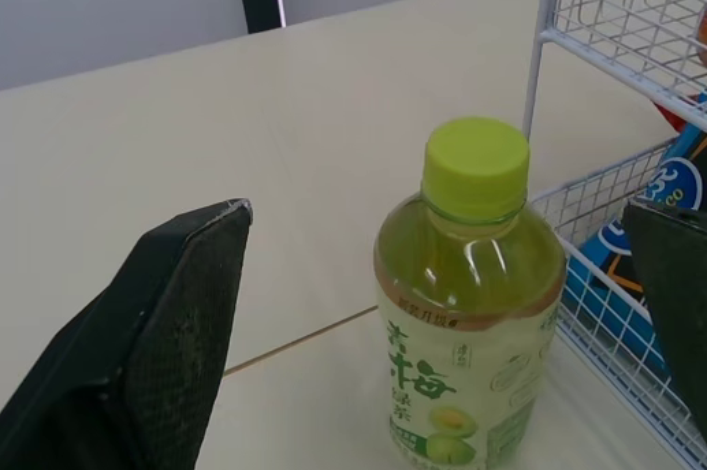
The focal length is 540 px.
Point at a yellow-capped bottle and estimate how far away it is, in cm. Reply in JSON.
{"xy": [469, 265], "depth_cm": 15.8}
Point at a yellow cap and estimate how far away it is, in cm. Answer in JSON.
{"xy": [476, 170], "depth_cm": 14.3}
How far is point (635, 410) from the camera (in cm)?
24.2
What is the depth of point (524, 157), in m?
0.147
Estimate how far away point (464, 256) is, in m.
0.158
